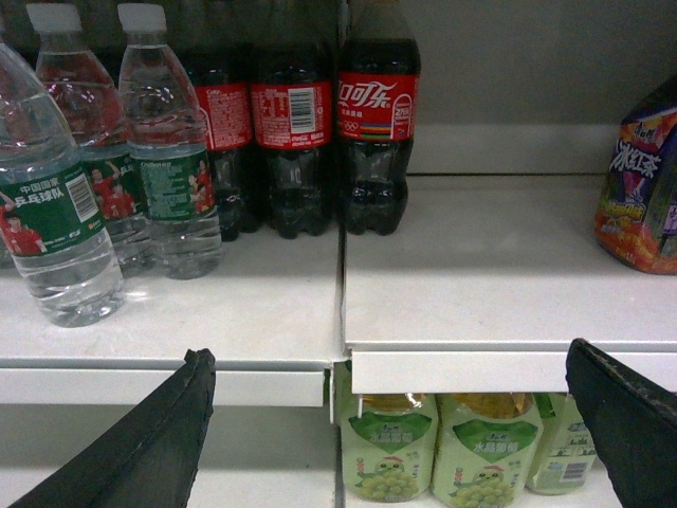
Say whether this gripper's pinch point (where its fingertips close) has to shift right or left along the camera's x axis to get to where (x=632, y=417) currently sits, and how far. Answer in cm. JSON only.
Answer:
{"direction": "right", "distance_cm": 4.5}

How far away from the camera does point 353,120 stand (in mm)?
393

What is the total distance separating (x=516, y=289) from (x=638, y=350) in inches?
3.92

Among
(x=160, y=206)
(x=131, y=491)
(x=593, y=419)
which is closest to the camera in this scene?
(x=131, y=491)

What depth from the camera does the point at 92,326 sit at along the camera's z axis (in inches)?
13.35

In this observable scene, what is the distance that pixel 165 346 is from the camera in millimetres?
321

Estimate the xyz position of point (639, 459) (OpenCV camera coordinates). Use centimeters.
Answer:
(5.5, 3.7, 7.7)

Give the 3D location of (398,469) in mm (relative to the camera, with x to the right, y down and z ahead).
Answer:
(56, 214, 432)

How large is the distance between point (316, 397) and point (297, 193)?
215mm

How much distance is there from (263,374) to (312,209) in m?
0.202

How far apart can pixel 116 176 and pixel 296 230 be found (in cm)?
18.0

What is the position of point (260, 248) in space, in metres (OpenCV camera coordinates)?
(-0.088, -0.016, 0.447)

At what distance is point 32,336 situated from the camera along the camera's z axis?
0.330 m

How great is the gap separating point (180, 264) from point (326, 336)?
0.520ft

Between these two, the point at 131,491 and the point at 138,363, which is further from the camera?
the point at 138,363

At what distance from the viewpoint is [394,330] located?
0.318 meters

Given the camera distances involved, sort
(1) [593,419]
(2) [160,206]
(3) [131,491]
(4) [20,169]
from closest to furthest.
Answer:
(3) [131,491] → (1) [593,419] → (4) [20,169] → (2) [160,206]

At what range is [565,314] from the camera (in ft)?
1.109

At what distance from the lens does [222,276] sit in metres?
0.402

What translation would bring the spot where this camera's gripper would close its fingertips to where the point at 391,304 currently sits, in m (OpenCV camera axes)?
(0.031, 0.012, 0.249)

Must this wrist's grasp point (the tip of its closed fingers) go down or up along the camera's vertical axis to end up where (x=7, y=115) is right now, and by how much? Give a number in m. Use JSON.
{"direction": "up", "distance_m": 0.113}

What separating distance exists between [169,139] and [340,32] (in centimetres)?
25.2

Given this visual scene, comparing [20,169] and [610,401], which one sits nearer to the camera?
[610,401]

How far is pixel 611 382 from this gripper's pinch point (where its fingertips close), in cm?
4.8

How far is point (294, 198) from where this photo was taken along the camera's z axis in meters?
0.439

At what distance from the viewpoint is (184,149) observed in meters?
0.342

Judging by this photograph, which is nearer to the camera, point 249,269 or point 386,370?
point 386,370
